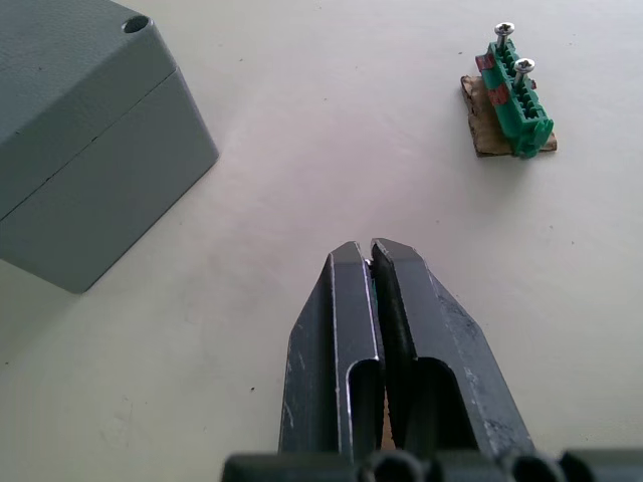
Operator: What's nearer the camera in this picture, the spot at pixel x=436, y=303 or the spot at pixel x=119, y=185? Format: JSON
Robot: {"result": "spot at pixel x=436, y=303"}
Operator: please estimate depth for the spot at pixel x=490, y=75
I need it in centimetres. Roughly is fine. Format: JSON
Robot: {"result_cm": 14}
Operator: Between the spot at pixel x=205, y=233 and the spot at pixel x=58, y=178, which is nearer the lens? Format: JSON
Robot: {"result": "spot at pixel x=58, y=178"}
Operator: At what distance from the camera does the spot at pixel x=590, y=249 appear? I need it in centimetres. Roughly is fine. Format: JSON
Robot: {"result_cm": 12}
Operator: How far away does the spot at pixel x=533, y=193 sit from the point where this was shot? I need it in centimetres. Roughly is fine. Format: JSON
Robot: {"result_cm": 13}
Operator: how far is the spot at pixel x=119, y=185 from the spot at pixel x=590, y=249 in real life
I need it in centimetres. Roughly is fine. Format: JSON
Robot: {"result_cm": 15}
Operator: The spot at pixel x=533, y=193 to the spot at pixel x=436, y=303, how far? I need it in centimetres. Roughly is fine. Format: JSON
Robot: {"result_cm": 8}
